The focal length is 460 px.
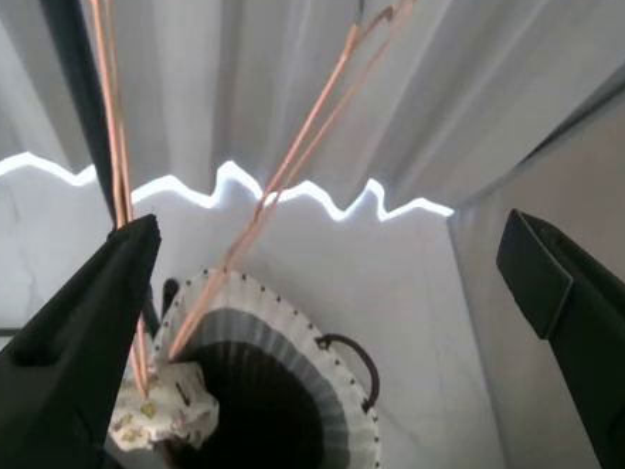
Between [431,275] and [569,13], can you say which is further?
[431,275]

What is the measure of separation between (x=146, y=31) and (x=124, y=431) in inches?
26.24

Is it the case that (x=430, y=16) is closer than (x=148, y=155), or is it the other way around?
(x=430, y=16)

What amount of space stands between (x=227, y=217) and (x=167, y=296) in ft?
0.967

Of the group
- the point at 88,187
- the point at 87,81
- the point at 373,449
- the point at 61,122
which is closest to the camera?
the point at 87,81

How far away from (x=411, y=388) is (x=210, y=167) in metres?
0.821

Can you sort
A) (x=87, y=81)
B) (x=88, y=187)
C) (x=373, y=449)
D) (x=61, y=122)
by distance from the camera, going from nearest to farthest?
1. (x=87, y=81)
2. (x=373, y=449)
3. (x=61, y=122)
4. (x=88, y=187)

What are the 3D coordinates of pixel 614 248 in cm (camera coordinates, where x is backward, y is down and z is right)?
(-104.1, 3.2, 67.4)

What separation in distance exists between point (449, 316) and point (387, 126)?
64.5 centimetres

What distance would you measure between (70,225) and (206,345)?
0.531 meters

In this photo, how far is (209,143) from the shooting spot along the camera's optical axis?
1083 millimetres

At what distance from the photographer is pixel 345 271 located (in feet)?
4.527

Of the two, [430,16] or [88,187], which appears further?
[88,187]

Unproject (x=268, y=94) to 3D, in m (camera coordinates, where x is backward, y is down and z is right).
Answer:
(-1.010, -0.310, -0.099)

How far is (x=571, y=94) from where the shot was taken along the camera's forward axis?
1.002 metres

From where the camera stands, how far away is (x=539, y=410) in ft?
3.852

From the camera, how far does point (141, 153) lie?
112.7cm

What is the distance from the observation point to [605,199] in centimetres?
106.8

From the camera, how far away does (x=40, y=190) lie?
122.9 cm

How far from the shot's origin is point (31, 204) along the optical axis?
1.209 m

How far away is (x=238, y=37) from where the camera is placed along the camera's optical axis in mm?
833

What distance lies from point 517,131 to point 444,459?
869mm

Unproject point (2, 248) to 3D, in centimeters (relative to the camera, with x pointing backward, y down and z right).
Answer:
(-114.6, 3.6, -80.5)
